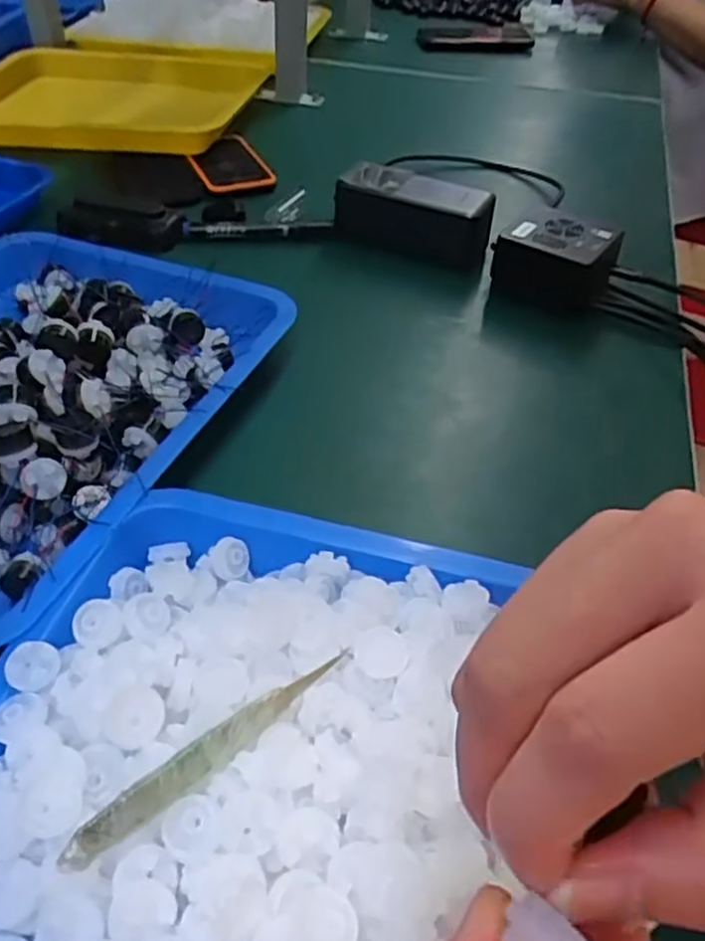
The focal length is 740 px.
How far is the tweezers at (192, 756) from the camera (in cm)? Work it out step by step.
Edges: (57, 863), (351, 652)
Actual span parallel to the image plane ≈ 12.8 cm
Apparent span = √((351 - 57)² + (863 - 652)²) = 362 px
Depth = focal length · actual span / apparent span = 740 · 12.8 / 362 = 26.2 cm
